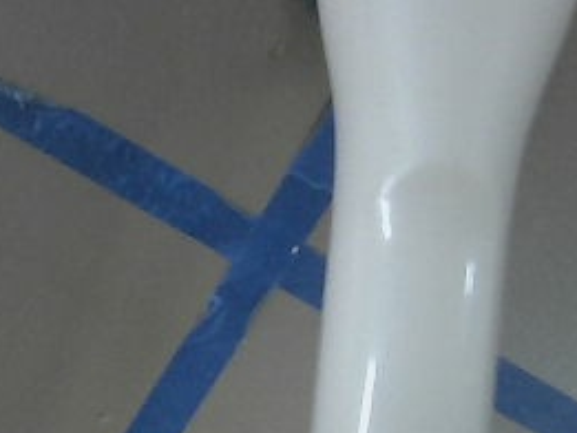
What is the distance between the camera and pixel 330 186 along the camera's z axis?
189mm

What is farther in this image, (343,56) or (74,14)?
(74,14)

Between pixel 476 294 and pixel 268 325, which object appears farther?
pixel 268 325

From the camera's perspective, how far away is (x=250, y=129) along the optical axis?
0.609 feet

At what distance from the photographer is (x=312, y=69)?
184mm

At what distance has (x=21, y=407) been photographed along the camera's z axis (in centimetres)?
19.5

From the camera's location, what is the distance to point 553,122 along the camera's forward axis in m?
0.190

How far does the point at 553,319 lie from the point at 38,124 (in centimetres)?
10.4

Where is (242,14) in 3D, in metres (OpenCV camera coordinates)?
(-0.008, -0.035, 0.181)

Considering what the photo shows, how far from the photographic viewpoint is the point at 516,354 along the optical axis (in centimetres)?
20.0

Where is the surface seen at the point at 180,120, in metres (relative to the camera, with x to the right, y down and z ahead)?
(-0.019, -0.017, 0.184)

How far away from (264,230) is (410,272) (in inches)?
2.57

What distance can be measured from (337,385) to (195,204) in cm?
6.8

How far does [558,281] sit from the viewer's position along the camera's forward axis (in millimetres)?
197

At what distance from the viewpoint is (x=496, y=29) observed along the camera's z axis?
13.0 cm

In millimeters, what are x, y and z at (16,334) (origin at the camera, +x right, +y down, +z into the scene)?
(-52, 22, 192)

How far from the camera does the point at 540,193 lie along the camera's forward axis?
0.193m

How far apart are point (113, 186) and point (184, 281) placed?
0.073 feet

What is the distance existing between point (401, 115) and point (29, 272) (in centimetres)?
8.9
